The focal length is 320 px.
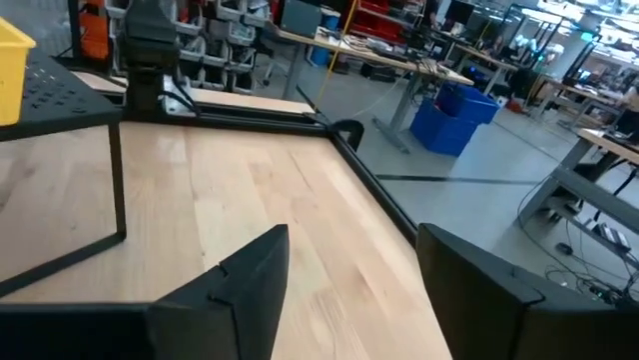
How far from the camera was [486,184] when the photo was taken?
291.2 cm

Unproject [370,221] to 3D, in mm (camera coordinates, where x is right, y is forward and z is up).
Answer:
(79, 505, -63)

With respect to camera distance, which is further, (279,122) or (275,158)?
(279,122)

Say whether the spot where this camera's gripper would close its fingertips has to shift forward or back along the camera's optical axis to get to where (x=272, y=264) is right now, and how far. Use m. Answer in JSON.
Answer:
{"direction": "back", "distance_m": 0.028}

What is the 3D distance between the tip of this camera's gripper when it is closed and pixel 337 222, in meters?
0.372

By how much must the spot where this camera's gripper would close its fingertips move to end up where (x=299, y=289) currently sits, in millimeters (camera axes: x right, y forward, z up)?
(-35, 248, -102)

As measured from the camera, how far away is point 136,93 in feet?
1.715

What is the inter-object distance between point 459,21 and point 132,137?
541.2 centimetres

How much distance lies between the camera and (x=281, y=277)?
0.299ft

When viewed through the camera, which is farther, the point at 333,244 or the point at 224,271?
the point at 333,244

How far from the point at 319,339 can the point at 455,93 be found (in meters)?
3.106

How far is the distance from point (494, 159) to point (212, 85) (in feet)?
9.977

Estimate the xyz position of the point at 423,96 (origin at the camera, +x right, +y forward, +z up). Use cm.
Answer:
(105.5, 327.2, 86.9)

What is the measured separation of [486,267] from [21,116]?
0.951 ft

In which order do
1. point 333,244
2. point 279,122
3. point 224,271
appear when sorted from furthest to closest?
1. point 279,122
2. point 333,244
3. point 224,271

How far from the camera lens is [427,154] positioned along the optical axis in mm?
3074

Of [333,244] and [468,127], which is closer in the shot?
[333,244]

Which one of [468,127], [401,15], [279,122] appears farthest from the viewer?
[401,15]

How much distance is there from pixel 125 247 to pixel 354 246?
27.7 cm

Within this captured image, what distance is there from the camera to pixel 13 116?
20.3cm

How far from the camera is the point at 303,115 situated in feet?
2.362

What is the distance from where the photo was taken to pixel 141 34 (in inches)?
18.60

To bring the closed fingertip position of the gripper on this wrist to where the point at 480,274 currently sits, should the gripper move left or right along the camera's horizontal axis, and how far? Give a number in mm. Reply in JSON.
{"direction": "right", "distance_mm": 24}

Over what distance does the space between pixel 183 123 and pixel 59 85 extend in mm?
305

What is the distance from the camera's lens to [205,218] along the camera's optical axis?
40.4 centimetres

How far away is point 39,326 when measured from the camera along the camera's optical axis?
0.034m

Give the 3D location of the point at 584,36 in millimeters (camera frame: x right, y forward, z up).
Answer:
(3841, 4607, 2108)
